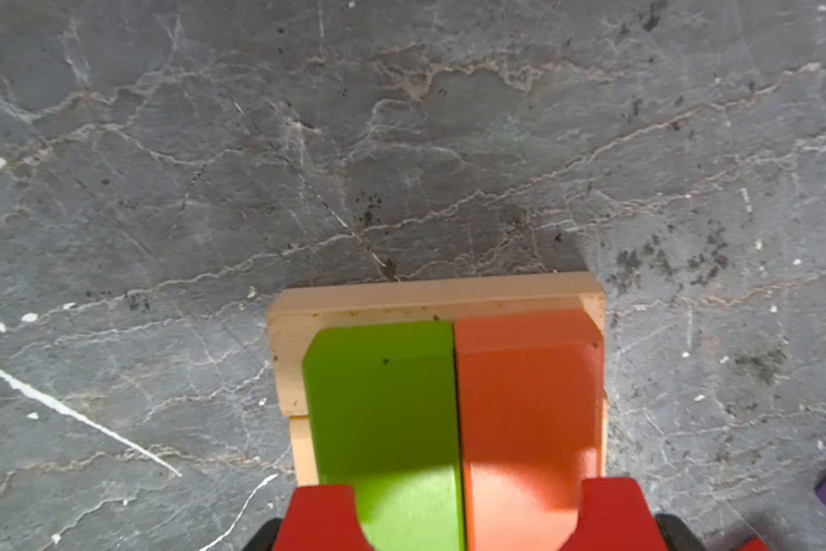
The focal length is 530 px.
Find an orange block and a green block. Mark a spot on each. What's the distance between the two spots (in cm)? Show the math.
Orange block: pixel (526, 357), depth ≈ 10.5 cm
Green block: pixel (379, 373), depth ≈ 10.4 cm
Difference in the image plane ≈ 2.9 cm
Depth difference = 10.5 - 10.4 = 0.1 cm
Total distance = √(difference in the image plane² + depth difference²) = √(2.9² + 0.1²) = 2.9 cm
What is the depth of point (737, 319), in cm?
13.8
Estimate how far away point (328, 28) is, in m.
0.11
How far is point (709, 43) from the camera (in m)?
0.12
